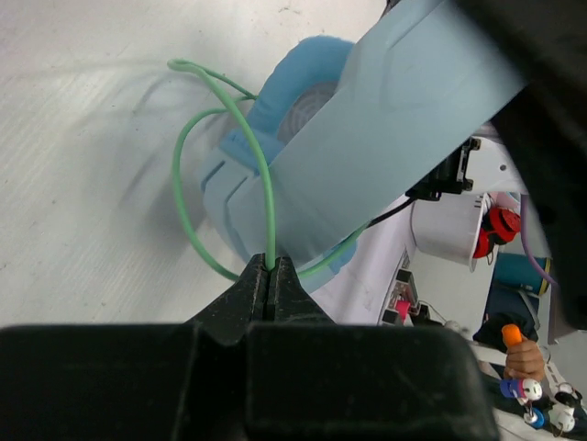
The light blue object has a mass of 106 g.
**Q: distance between the spot at pixel [500, 141] and the spot at pixel [71, 183]? Use cm.**
Roughly 20.6 cm.

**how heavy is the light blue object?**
The light blue object is 106 g.

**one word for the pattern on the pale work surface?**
Speckled

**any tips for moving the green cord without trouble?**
Keep a light grip and lift it slowly so the loops don't snag on the blue object.

**Using depth, how far is the point at [298, 92] from the spot at pixel [306, 64]? Use cm.**
Roughly 1.8 cm.

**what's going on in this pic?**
A black gripper is at a looped green cord next to a light blue object on a pale surface, with a cluttered workspace and a person's hand off to the right.

**What distance separates the spot at pixel [446, 178] from the spot at pixel [148, 264]? Use cm.**
Roughly 33.2 cm.

